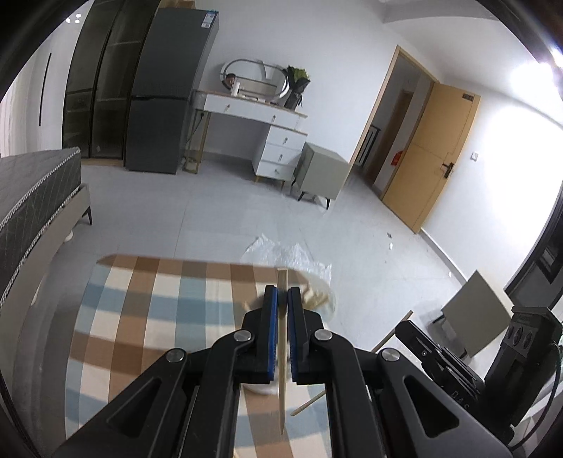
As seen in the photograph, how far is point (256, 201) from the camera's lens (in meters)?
1.680

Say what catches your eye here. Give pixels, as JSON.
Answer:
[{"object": "pale wooden chopstick", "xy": [281, 387]}, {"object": "bed", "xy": [32, 190]}]

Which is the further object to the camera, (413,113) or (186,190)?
(413,113)

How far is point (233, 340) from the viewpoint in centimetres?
7.5

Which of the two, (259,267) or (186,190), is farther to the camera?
(186,190)

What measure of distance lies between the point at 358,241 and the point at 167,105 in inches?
72.59

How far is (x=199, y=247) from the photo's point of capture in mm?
1089

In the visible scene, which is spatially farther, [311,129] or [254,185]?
[311,129]

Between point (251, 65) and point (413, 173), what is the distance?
2362mm

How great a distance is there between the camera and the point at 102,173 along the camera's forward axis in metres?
1.284

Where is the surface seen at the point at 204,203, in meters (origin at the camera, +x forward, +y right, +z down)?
(1.433, -0.528, -0.260)

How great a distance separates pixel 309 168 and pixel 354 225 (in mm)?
665

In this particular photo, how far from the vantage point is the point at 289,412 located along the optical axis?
30.9 centimetres

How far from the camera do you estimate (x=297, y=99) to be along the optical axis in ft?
5.782

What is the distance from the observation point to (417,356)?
0.468ft

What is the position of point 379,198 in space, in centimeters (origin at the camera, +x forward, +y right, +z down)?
(308.2, 152.6, -65.0)

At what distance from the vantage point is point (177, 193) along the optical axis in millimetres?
1417

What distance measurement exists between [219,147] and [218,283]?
1.970m
